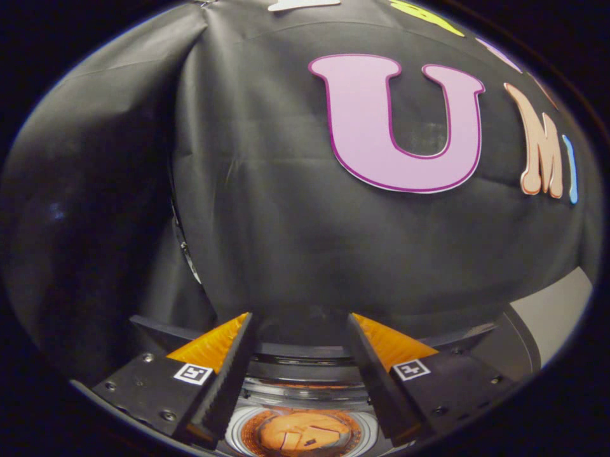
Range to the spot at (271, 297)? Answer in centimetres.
43.3 cm
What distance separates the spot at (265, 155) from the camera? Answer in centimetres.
33.6 cm
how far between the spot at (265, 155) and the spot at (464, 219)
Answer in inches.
15.4 in
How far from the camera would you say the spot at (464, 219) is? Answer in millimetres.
314 mm
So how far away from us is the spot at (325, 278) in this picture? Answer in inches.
16.4 in
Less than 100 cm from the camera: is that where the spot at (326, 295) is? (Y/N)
Y
